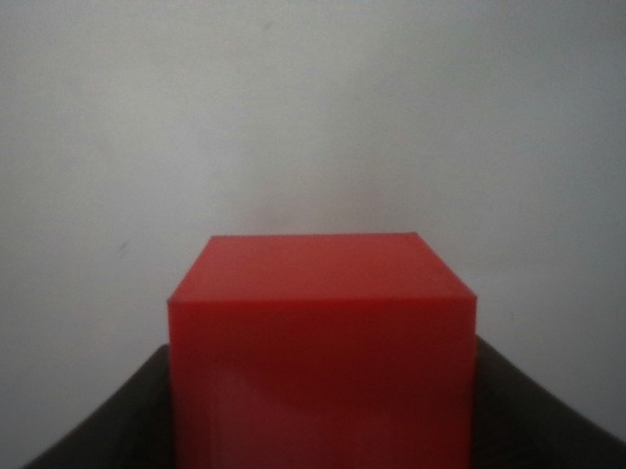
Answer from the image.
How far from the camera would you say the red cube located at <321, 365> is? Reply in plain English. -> In this image, the depth of the red cube located at <321, 365> is roughly 10.0 cm.
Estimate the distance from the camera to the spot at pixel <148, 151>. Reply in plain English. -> The spot at pixel <148, 151> appears at a camera distance of 16.9 cm.
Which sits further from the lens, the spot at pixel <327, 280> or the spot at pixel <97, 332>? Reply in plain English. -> Of the spot at pixel <97, 332> and the spot at pixel <327, 280>, the one with the larger depth is the spot at pixel <97, 332>.
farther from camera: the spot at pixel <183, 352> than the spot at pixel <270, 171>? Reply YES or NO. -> NO.
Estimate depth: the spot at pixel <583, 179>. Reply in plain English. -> Measured from the camera, the spot at pixel <583, 179> is 17.2 cm away.
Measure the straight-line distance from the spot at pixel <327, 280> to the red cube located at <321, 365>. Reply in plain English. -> The distance from the spot at pixel <327, 280> to the red cube located at <321, 365> is 1.8 cm.
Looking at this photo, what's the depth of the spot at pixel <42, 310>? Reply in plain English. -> From where the picture was taken, the spot at pixel <42, 310> is about 17.3 cm away.
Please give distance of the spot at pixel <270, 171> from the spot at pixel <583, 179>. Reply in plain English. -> The 3D distance between the spot at pixel <270, 171> and the spot at pixel <583, 179> comes to 9.0 cm.
